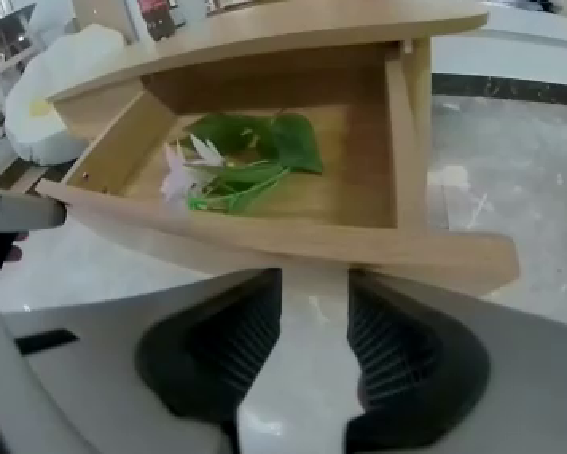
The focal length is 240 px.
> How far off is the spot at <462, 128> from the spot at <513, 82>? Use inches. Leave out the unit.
15.1
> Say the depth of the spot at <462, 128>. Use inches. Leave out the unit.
25.4
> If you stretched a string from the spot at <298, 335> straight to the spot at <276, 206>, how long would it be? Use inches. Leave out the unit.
14.2
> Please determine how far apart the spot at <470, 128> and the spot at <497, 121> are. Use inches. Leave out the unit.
5.4
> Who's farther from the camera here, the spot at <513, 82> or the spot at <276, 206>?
spot at <513, 82>
